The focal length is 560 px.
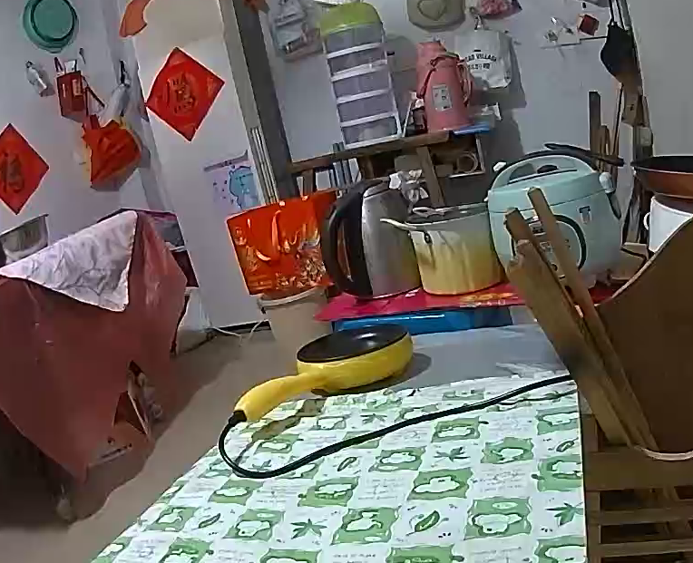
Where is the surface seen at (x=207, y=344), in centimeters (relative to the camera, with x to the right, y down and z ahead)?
(-70.0, 29.4, 273.7)

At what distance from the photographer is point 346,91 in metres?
2.13

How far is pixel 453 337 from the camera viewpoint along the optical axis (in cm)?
80.3

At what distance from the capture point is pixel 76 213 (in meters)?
2.67

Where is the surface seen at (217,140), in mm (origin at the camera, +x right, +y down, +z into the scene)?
(-584, -646, 2422)

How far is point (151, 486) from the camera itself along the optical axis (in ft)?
5.01

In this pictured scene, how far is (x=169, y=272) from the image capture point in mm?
1934

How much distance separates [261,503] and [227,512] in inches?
1.26

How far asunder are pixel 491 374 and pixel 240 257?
1.68 m

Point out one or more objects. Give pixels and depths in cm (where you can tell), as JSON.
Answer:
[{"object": "black cord", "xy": [373, 435]}, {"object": "yellow electric pan", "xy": [350, 359], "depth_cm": 66.2}]

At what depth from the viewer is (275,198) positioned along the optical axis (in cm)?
250.2

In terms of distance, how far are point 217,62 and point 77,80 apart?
95.0cm

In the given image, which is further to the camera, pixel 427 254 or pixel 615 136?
pixel 615 136

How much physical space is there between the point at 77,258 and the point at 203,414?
28.66 inches

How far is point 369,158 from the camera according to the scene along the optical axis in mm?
2175

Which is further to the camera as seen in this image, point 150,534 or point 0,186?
point 0,186

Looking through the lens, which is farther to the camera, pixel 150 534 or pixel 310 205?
pixel 310 205

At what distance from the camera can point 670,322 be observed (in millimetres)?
218
